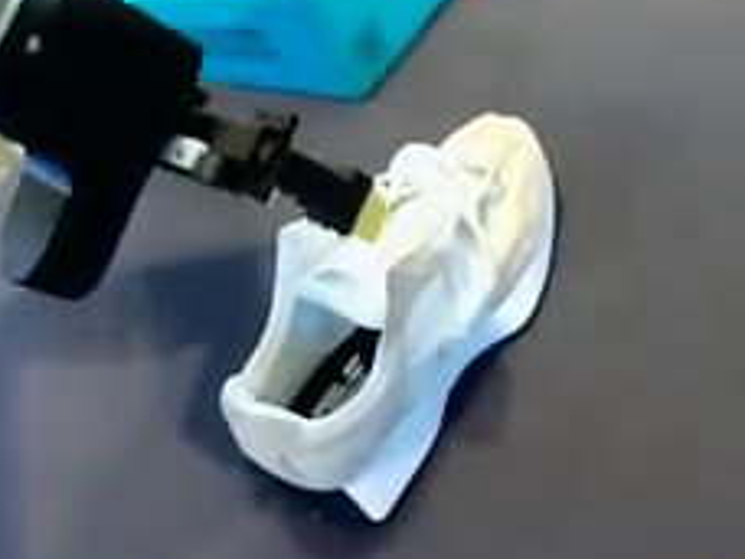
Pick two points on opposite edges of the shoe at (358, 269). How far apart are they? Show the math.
Real size ≈ 13.0 cm
Edge pixels: (295, 224), (475, 354)
Size in the image = √((475 − 295)² + (354 − 224)²) = 222 px
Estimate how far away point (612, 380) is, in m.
0.403
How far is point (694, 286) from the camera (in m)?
0.410
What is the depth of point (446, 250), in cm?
38.1
